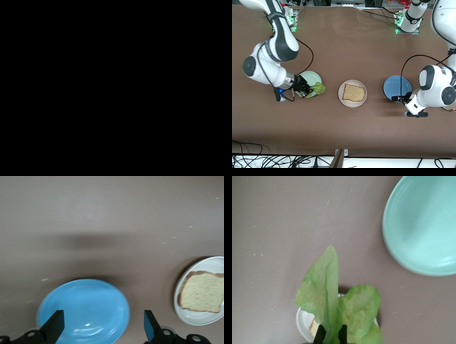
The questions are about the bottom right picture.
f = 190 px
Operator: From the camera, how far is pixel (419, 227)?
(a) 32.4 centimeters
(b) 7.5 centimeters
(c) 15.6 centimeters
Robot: (a) 32.4 centimeters
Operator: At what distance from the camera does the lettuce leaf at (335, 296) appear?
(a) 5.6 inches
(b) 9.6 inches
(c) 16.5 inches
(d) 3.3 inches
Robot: (a) 5.6 inches
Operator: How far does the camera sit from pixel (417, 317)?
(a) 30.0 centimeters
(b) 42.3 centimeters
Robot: (b) 42.3 centimeters
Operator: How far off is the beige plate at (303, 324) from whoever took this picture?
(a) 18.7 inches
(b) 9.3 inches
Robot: (a) 18.7 inches
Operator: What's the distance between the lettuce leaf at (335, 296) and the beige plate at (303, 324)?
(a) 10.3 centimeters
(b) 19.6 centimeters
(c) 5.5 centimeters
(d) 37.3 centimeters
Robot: (d) 37.3 centimeters
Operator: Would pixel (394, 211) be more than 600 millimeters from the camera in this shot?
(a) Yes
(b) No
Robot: (b) No
